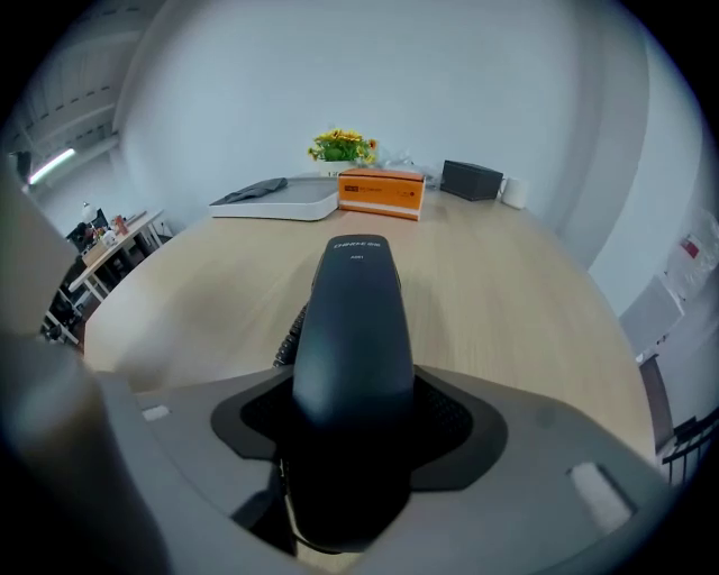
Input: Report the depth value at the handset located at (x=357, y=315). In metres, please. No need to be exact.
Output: 0.10 metres
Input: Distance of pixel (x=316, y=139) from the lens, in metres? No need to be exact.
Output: 0.42 metres
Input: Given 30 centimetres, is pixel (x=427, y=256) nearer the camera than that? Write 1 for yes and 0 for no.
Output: 1
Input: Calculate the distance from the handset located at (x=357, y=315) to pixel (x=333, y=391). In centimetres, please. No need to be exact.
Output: 5 centimetres
